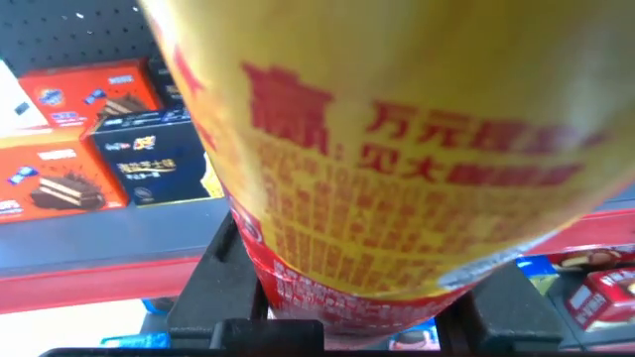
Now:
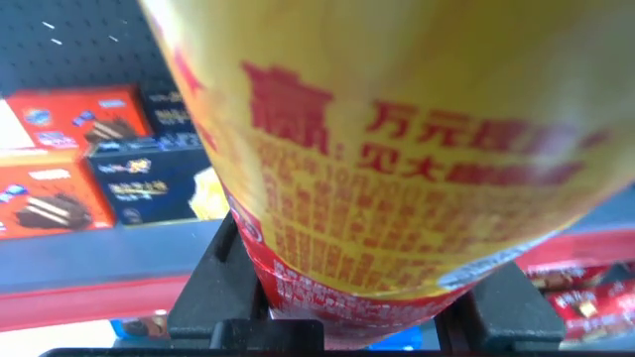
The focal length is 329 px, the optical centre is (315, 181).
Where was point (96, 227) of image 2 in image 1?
[109, 207]
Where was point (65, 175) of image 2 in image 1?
[71, 154]
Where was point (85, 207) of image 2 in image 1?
[96, 187]
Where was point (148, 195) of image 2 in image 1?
[157, 173]
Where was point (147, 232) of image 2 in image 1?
[159, 211]
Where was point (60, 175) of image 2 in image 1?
[65, 154]
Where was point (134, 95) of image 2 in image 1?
[143, 71]
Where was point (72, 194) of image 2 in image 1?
[82, 174]
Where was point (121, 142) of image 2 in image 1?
[125, 117]
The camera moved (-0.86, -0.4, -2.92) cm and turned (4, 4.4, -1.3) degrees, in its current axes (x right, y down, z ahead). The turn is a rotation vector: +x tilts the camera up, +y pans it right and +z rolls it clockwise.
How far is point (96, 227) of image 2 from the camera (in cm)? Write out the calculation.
Same point in image 1: (109, 207)
Lens distortion: small
Without the rotation = (109, 207) rotated by (-4, -4.4, 1.3) degrees = (69, 227)
Shift in x = 69 − 96 = -27 px
Pixels from centre = 69 − 315 = -246 px
Depth = (focal length × move right − pixels from centre × move ahead) / shift = (329 × (-0.86) − (-246) × (-2.92)) / (-27) = (-282.94 − 718.32) / (-27) = -1001.26 / (-27) = 37.1 cm
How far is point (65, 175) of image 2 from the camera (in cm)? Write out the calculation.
Same point in image 1: (71, 154)
Lens distortion: small
Without the rotation = (71, 154) rotated by (-4, -4.4, 1.3) degrees = (31, 170)
Shift in x = 31 − 65 = -34 px
Pixels from centre = 31 − 315 = -284 px
Depth = (focal length × move right − pixels from centre × move ahead) / shift = (329 × (-0.86) − (-284) × (-2.92)) / (-34) = (-282.94 − 829.28) / (-34) = -1112.22 / (-34) = 32.7 cm
